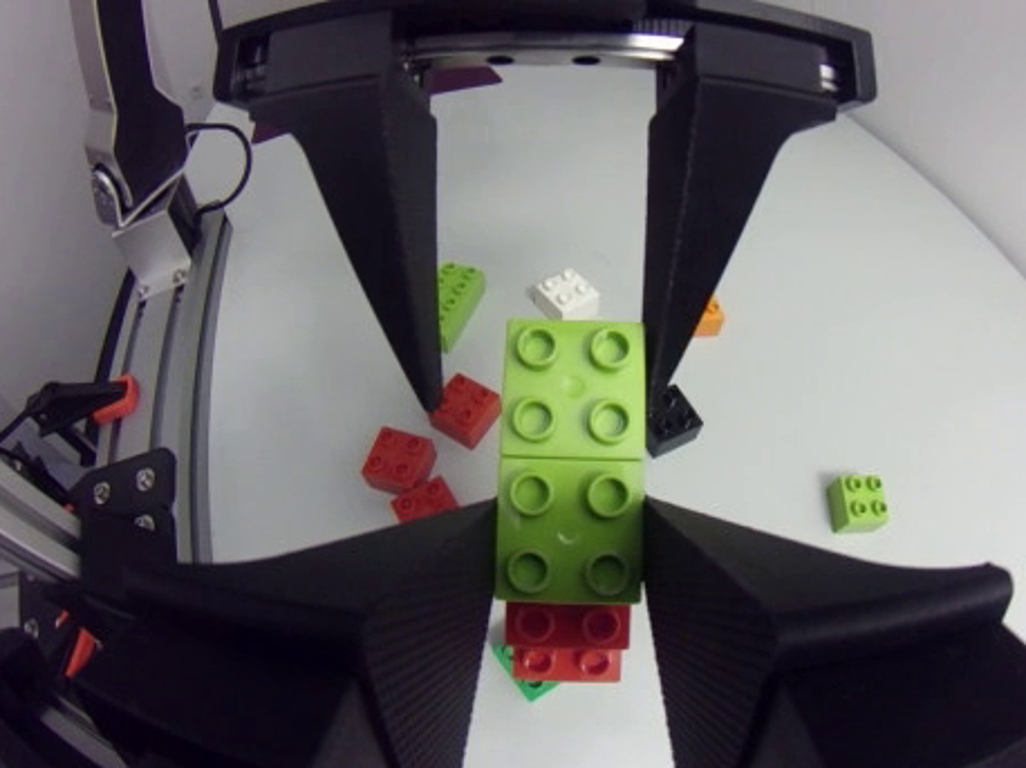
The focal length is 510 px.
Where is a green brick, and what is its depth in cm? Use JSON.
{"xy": [856, 491], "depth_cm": 26.5}
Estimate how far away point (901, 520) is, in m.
0.274
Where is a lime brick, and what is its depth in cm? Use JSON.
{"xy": [574, 384], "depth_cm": 11.7}
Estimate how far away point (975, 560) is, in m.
0.255
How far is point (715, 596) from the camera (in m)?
0.059
